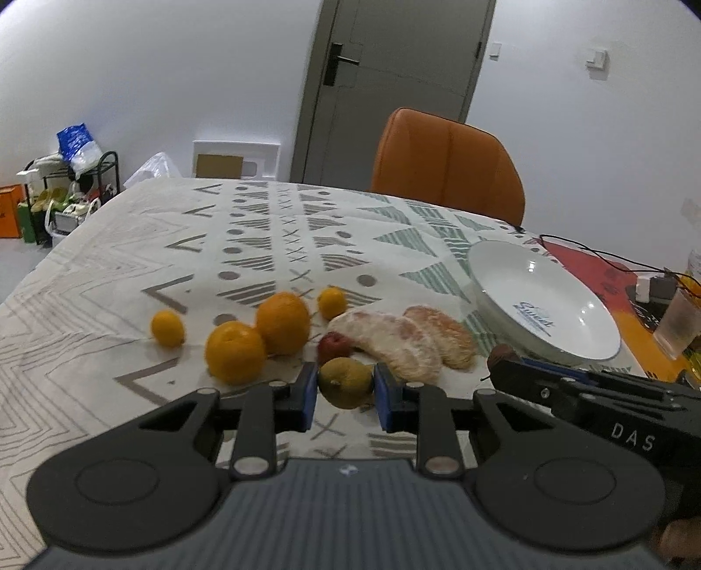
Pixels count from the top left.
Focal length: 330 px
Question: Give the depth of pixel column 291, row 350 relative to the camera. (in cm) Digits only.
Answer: 21.2

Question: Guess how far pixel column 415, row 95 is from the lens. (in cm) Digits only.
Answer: 146.3

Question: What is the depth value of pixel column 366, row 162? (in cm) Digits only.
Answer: 165.3

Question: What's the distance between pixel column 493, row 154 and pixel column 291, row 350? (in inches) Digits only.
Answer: 33.4

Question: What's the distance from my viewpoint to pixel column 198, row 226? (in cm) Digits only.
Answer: 33.6

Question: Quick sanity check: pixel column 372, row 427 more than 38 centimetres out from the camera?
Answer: nope

